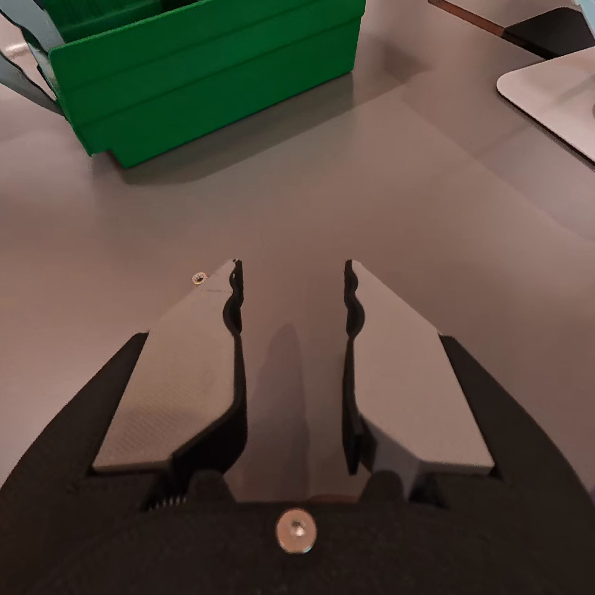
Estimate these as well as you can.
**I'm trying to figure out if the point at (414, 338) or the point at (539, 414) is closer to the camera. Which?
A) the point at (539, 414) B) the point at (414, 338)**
B

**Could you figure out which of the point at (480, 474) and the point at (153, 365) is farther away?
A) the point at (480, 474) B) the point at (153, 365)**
B

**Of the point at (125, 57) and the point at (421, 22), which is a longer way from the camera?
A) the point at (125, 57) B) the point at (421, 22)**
B

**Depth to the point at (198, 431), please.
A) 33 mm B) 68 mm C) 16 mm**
B

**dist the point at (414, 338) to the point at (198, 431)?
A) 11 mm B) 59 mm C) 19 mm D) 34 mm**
B

